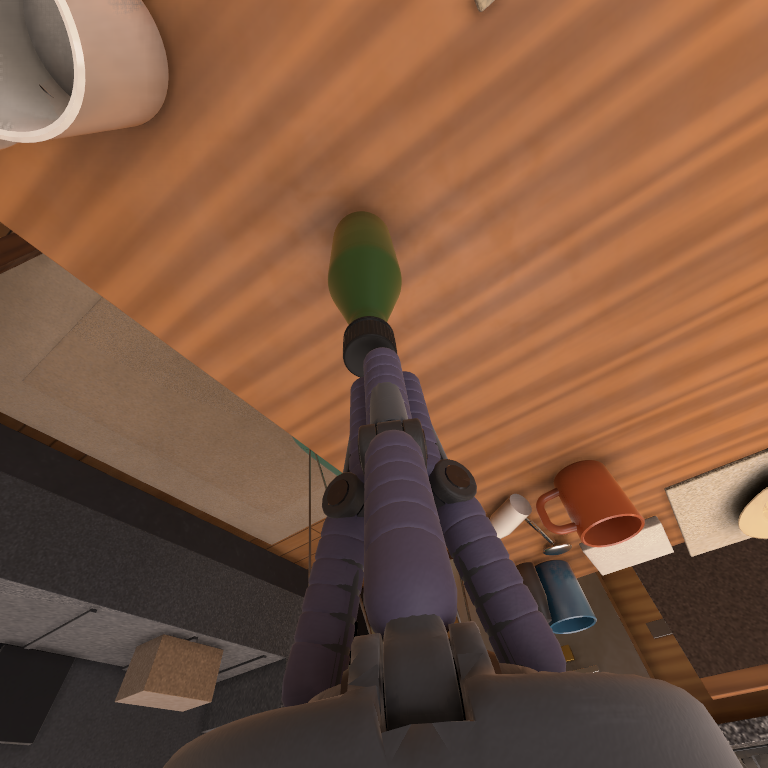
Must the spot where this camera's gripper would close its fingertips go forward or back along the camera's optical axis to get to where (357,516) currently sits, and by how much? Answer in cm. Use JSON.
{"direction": "back", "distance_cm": 3.3}

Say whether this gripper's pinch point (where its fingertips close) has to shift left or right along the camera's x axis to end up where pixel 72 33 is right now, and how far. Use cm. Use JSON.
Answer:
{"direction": "left", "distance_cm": 12.3}

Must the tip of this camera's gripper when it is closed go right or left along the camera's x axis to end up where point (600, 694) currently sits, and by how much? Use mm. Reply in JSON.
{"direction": "right", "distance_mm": 21}

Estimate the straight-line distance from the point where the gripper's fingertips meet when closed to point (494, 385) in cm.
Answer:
28.7

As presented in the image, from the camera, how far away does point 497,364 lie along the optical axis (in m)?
0.38

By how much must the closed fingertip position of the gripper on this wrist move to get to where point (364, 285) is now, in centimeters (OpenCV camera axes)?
(-1.1, -5.5, 5.2)

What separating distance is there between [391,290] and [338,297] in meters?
0.03

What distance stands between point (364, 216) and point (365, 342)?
0.15m

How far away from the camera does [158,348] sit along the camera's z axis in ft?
3.75

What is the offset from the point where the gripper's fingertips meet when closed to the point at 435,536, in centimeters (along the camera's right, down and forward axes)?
(0.7, 2.0, -7.6)

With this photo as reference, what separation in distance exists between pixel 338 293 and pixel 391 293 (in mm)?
29

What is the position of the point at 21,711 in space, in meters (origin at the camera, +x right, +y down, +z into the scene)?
(-1.299, 1.173, 1.281)

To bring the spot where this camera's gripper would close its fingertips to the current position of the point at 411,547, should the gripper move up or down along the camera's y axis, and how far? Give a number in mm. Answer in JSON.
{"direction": "down", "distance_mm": 20}

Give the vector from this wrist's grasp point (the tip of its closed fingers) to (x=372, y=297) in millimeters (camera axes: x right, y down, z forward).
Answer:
(-7, -47, 47)

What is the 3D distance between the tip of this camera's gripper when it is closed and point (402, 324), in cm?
21.5

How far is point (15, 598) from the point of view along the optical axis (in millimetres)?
1143

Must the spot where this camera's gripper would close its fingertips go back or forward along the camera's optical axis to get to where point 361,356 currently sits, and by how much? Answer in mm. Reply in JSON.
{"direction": "forward", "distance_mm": 22}

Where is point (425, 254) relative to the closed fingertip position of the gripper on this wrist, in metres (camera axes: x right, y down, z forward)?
(0.034, -0.112, 0.167)

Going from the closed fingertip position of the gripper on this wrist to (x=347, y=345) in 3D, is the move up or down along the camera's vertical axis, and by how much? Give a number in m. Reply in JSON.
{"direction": "up", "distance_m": 0.020}

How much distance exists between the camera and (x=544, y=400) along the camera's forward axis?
0.41 meters
